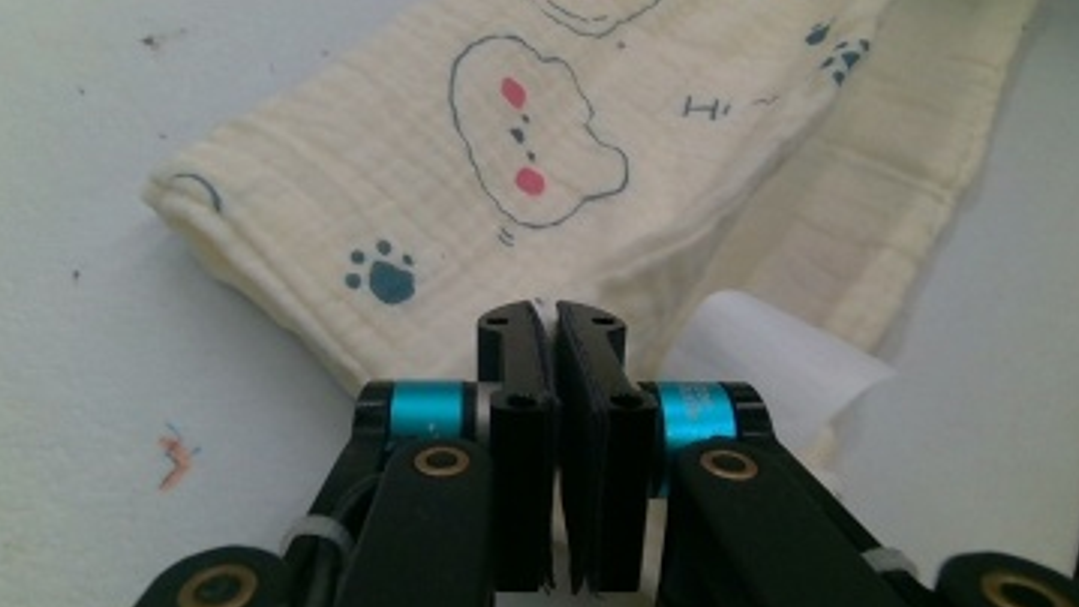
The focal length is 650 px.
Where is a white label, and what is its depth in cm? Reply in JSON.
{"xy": [761, 341], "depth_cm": 14.1}
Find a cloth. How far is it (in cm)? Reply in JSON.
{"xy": [521, 133], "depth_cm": 17.8}
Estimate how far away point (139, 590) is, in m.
0.115
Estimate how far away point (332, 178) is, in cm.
15.2
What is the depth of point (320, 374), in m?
0.131
